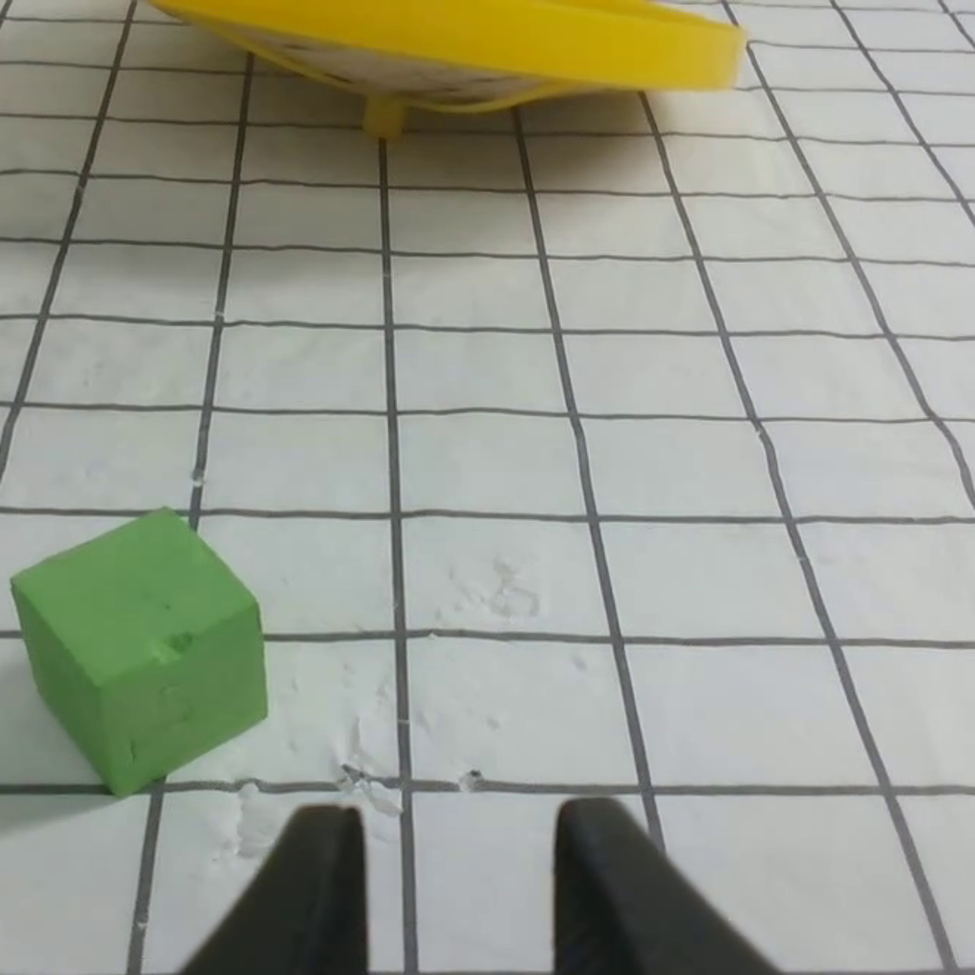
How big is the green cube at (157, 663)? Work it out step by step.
Actual size ≈ 4.7 cm
Endpoints: (87, 541), (208, 751)
Apparent size = √((208 − 87)² + (751 − 541)²) = 242 px
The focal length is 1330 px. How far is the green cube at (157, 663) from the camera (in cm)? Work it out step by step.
Depth = focal length × actual size ÷ apparent size = 1330 × 4.7 ÷ 242 = 25.8 cm
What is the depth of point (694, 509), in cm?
32.1
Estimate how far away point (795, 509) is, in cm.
32.2
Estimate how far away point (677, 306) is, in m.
0.385
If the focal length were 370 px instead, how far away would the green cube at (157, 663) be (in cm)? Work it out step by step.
Depth = focal length × actual size ÷ apparent size = 370 × 4.7 ÷ 242 = 7.2 cm
